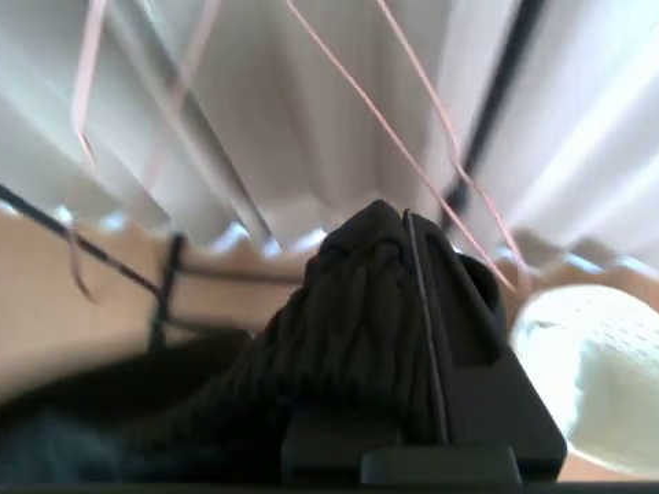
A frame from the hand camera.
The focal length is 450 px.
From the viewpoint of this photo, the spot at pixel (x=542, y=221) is 40.7 inches away.
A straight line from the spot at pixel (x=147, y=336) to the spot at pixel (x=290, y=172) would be 27.0 inches long.
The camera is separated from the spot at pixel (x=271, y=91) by 30.0 inches.
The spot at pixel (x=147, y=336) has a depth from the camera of 51.9 inches.
